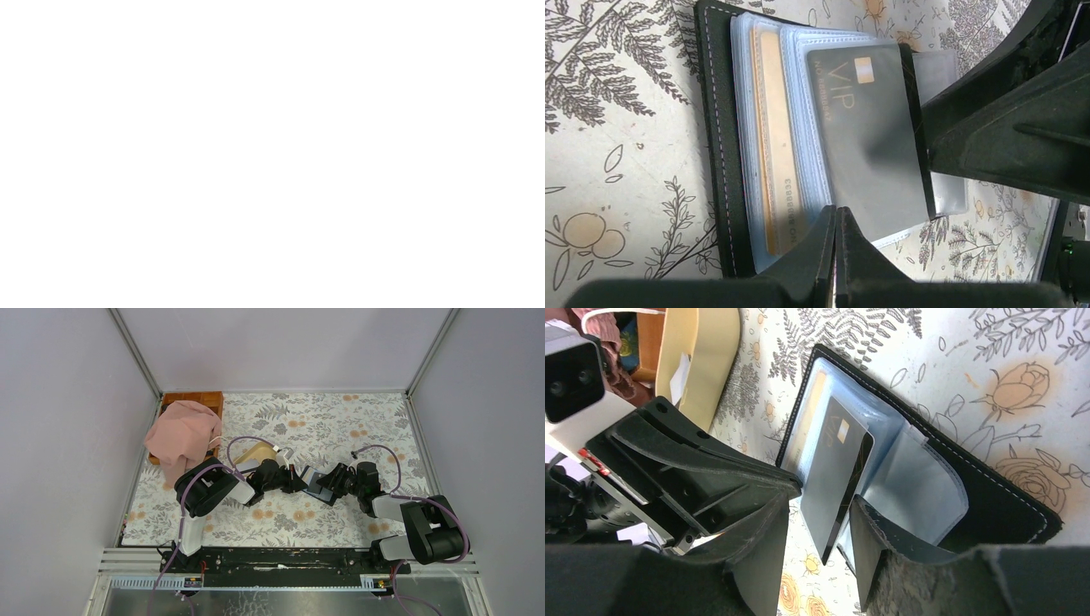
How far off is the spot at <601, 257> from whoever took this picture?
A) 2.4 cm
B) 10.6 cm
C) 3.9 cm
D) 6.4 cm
B
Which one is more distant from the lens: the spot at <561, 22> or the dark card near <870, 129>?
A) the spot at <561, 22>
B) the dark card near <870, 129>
B
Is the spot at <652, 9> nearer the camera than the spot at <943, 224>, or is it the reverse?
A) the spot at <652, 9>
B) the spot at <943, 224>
A
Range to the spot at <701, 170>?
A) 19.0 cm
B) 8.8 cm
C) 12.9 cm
C
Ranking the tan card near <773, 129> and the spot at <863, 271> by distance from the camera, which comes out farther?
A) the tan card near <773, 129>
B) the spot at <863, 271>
A
